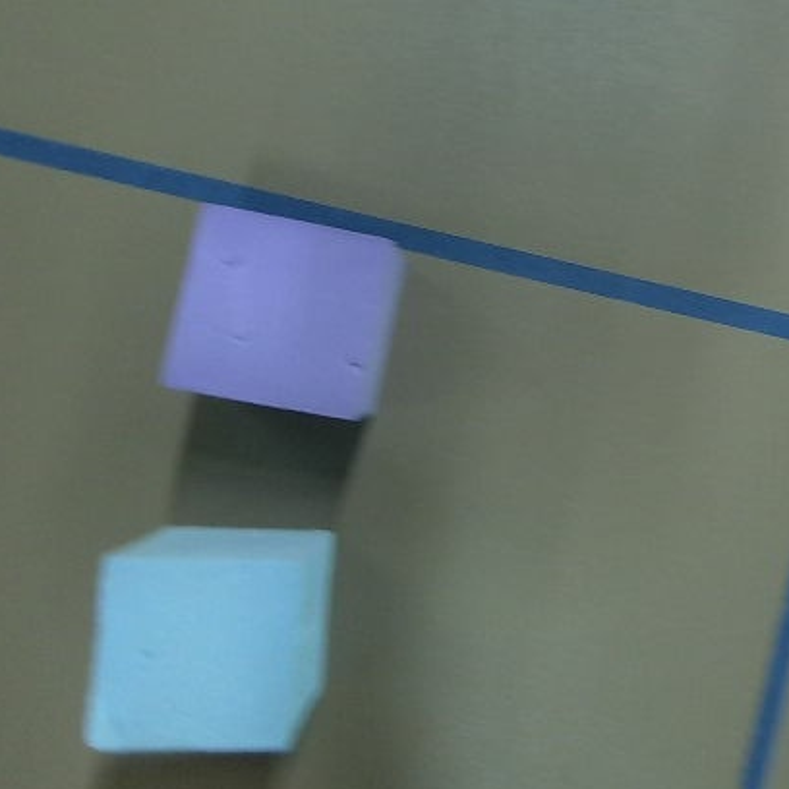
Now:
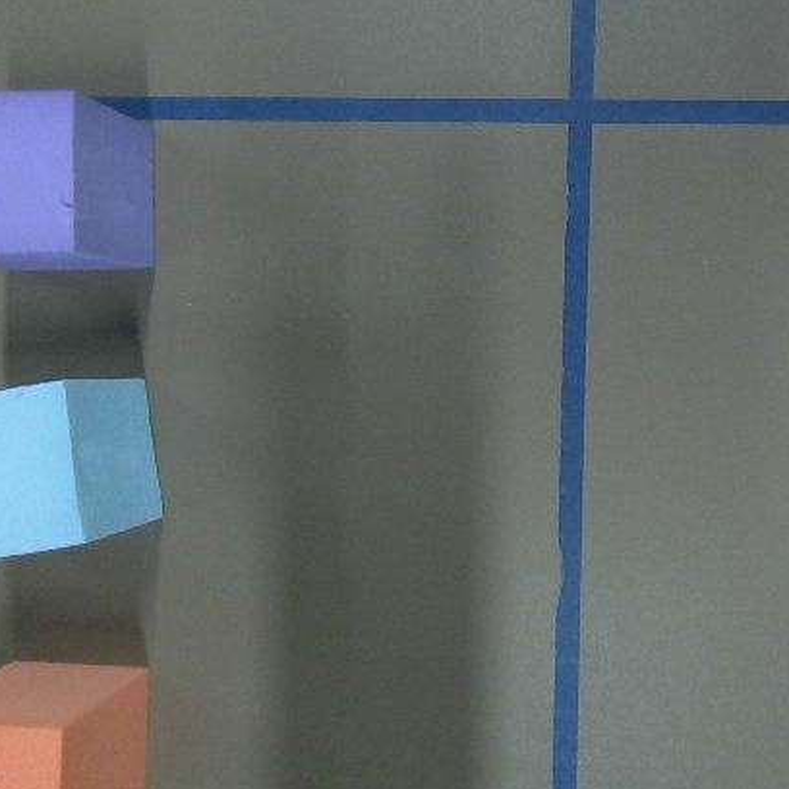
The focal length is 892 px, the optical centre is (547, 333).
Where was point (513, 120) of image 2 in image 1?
[788, 338]
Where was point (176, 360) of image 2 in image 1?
[378, 520]
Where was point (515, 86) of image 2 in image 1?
out of view
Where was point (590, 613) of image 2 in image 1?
out of view
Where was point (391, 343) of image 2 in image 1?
[617, 546]
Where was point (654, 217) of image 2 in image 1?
out of view
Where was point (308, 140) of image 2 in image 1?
[571, 311]
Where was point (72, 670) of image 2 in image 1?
out of view
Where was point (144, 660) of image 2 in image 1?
out of view
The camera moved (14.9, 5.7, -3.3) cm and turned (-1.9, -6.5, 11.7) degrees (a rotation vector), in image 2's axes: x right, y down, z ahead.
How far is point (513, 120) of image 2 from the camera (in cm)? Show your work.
Same point in image 1: (788, 338)
Lens distortion: small
Without the rotation = (788, 338) rotated by (1.9, 6.5, -11.7) degrees = (893, 247)
Disparity in x = 893 - 513 = 380 px
Pixels from centre = 893 - 547 = 346 px
Depth = (focal length * move right - pixels from centre * move ahead) / disparity = (892 * 14.9 - 346 * (-3.3)) / 380 = (13290.8 - (-1141.8)) / 380 = 14432.6 / 380 = 38.0 cm
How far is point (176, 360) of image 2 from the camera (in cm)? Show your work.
Same point in image 1: (378, 520)
Lens distortion: small
Without the rotation = (378, 520) rotated by (1.9, 6.5, -11.7) degrees = (519, 507)
Disparity in x = 519 - 176 = 343 px
Pixels from centre = 519 - 547 = -28 px
Depth = (focal length * move right - pixels from centre * move ahead) / disparity = (892 * 14.9 - (-28) * (-3.3)) / 343 = (13290.8 - 92.4) / 343 = 13198.4 / 343 = 38.5 cm
